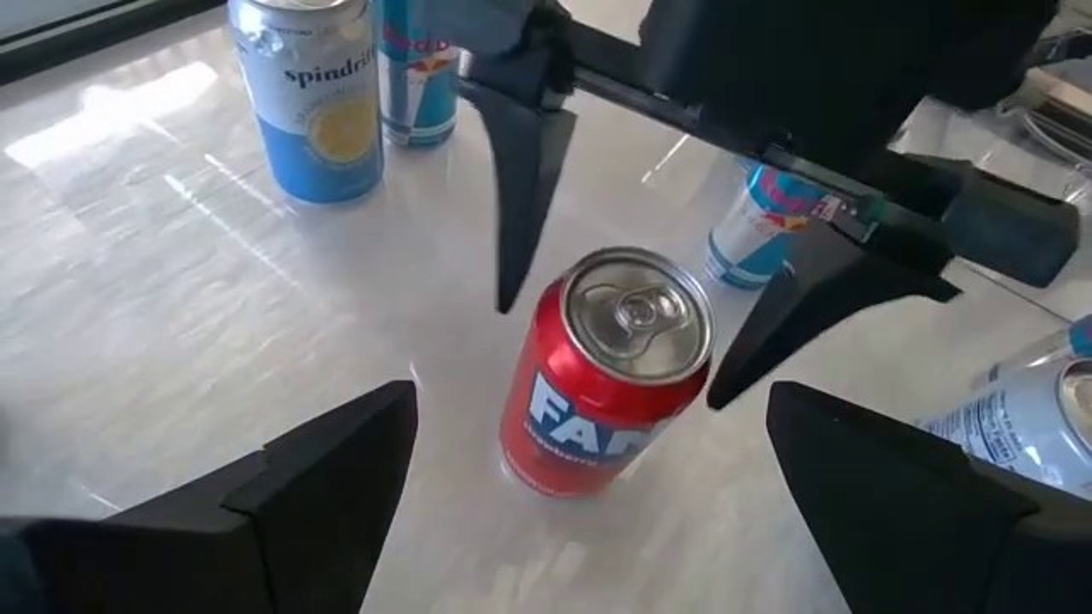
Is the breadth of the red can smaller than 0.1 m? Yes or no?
yes
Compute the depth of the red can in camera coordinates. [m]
It's about 0.17 m away.
